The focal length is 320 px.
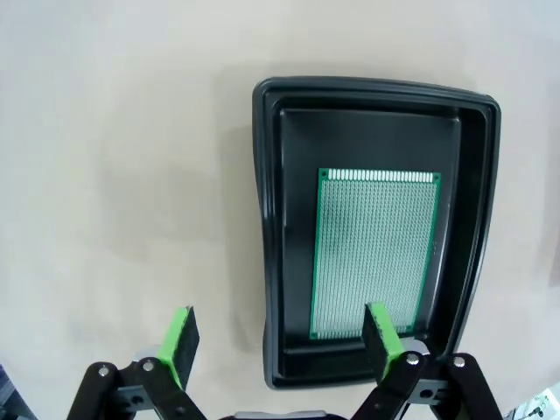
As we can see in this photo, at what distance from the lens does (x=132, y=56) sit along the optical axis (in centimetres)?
15.7

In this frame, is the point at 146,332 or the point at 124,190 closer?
the point at 124,190

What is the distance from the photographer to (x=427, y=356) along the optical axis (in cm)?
9.8

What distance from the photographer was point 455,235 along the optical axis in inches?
7.41

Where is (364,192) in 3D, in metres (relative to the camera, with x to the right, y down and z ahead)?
(0.050, -0.014, 0.185)

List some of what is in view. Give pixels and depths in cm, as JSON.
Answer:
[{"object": "BCB", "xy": [376, 254], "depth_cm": 19.6}]

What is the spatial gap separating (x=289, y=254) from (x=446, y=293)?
117 mm

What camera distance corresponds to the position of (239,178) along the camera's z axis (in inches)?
7.11

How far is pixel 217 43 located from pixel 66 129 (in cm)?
11.1

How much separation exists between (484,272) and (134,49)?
11.44 inches

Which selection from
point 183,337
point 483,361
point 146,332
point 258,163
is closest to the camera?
point 183,337

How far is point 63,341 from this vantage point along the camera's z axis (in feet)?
0.684

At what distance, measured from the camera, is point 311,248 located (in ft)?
0.634

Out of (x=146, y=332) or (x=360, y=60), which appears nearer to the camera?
(x=360, y=60)

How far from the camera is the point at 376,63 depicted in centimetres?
16.6

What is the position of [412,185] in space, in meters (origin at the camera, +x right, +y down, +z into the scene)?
(0.083, -0.018, 0.186)

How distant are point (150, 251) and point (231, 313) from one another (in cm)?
6.8

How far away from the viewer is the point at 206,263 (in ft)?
0.636
